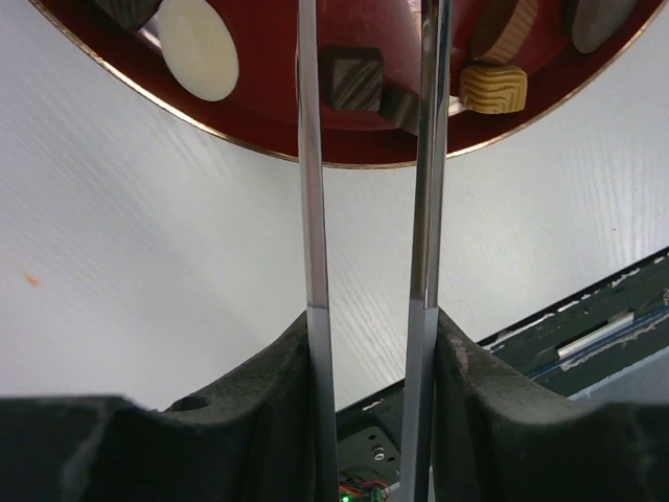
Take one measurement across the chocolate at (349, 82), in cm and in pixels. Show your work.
Real size ≈ 2.6 cm
Edge pixels: (349, 109), (351, 47)
Size in the image = √((351 - 349)² + (109 - 47)²) = 62 px
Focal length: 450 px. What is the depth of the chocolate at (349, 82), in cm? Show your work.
Depth = focal length × real size / size in the image = 450 × 2.6 / 62 = 18.9 cm
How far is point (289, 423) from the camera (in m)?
0.08
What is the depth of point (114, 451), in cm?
3.5
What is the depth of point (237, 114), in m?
0.20
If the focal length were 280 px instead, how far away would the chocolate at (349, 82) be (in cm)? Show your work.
Depth = focal length × real size / size in the image = 280 × 2.6 / 62 = 11.7 cm
